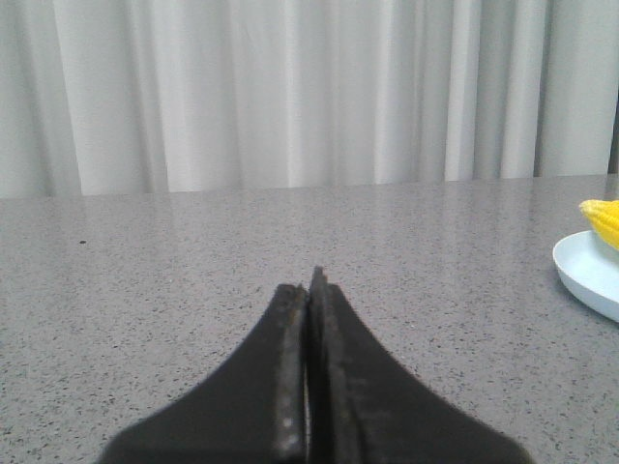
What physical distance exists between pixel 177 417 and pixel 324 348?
0.034 metres

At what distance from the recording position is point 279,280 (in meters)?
0.403

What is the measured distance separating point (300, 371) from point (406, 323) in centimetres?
26.6

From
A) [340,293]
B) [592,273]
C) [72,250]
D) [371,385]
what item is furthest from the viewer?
[72,250]

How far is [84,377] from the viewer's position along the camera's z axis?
0.286 metres

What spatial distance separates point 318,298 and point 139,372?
222 mm

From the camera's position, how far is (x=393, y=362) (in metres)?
0.079

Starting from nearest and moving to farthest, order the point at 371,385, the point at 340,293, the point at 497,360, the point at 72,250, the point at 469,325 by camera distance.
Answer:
the point at 371,385 < the point at 340,293 < the point at 497,360 < the point at 469,325 < the point at 72,250

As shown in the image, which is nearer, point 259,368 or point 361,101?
point 259,368

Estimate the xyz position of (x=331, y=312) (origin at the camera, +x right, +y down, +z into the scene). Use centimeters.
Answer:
(0.4, 2.1, 9.7)

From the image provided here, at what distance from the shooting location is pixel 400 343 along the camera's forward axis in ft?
1.002

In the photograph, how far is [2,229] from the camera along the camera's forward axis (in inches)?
22.75

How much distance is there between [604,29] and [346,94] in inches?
14.52

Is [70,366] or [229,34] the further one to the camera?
[229,34]

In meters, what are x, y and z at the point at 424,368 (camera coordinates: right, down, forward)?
(0.067, 0.093, 0.280)

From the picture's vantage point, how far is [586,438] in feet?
0.736

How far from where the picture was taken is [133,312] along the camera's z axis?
36.1 cm

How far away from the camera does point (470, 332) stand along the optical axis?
31.6cm

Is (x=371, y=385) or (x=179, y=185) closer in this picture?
(x=371, y=385)

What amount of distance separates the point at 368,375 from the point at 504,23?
28.51 inches

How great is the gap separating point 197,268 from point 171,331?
0.361ft

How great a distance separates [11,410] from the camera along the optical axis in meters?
0.259

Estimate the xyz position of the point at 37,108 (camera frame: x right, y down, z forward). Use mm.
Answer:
(-404, -151, 708)
